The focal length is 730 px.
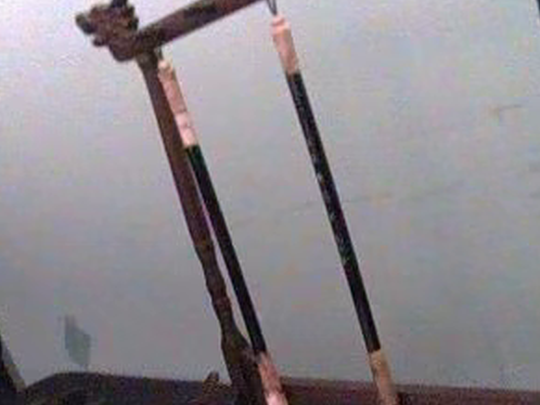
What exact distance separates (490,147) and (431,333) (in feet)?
0.53

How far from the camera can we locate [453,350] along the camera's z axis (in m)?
0.59

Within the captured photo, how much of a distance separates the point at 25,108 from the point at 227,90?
301 millimetres

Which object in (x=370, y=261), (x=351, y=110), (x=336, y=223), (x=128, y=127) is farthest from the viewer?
(x=128, y=127)

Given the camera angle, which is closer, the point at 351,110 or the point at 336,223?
the point at 336,223

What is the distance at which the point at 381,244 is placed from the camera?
0.60 metres

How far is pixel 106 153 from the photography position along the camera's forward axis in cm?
76.0

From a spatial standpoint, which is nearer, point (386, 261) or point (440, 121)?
point (440, 121)

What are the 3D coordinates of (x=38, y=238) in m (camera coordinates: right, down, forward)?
(-0.293, 0.045, 0.897)

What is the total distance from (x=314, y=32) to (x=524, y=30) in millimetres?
151

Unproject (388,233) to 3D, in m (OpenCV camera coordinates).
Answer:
(0.091, 0.025, 0.592)

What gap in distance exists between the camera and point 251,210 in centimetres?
66.8

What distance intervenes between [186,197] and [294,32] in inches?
7.25

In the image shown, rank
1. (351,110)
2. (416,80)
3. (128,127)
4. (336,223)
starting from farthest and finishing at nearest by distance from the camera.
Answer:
(128,127)
(351,110)
(416,80)
(336,223)

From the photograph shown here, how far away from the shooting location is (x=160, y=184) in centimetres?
72.8

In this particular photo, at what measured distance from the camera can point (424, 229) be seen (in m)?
0.57

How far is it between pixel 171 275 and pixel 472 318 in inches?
12.75

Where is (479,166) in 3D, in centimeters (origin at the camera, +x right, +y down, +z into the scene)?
(14.1, -2.3, 52.8)

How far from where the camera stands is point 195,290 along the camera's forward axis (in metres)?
0.75

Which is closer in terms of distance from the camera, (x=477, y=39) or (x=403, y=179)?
(x=477, y=39)

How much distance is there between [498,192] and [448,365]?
6.10 inches

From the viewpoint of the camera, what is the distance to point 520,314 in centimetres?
54.9

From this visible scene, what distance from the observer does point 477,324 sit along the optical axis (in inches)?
22.50
